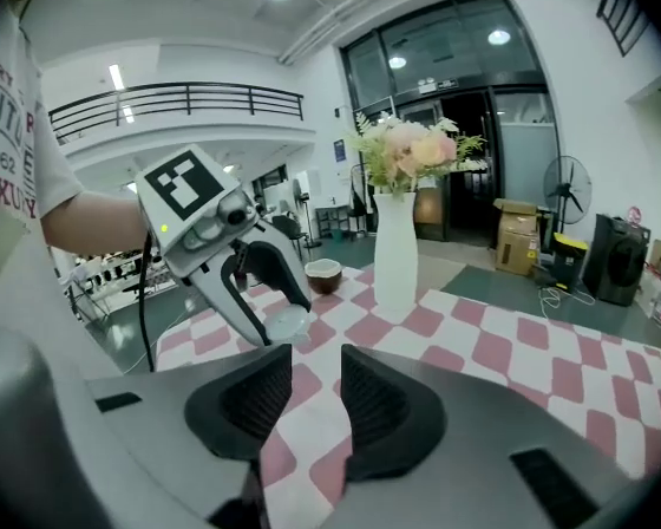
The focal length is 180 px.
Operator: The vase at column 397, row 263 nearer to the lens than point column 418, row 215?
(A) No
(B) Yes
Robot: (B)
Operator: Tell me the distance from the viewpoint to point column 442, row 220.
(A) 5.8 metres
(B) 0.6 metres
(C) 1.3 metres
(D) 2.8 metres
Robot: (D)
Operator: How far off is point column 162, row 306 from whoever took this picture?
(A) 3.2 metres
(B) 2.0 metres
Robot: (B)
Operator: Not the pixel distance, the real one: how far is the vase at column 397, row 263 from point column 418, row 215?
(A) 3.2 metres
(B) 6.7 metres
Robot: (A)
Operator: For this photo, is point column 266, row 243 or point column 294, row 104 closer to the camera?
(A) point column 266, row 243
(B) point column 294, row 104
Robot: (A)
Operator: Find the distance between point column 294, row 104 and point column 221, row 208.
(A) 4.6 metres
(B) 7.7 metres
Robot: (A)
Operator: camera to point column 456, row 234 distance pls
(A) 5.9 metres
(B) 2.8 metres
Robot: (B)
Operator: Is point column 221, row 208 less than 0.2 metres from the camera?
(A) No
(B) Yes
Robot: (B)
